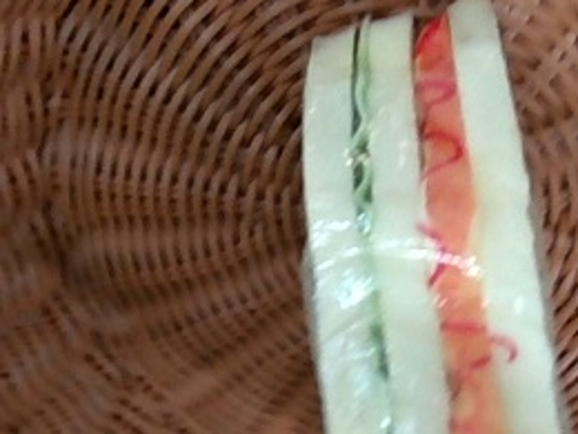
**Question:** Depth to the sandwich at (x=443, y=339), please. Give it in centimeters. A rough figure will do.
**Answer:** 18 cm

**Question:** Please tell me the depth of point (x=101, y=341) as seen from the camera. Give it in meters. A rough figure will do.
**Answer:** 0.29 m

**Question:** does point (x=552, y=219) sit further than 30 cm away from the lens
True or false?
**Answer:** false

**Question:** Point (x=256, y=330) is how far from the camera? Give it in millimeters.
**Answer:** 270 mm

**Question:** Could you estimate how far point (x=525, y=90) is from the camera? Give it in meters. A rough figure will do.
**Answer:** 0.23 m

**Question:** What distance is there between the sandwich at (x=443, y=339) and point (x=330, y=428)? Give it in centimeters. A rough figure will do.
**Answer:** 3 cm

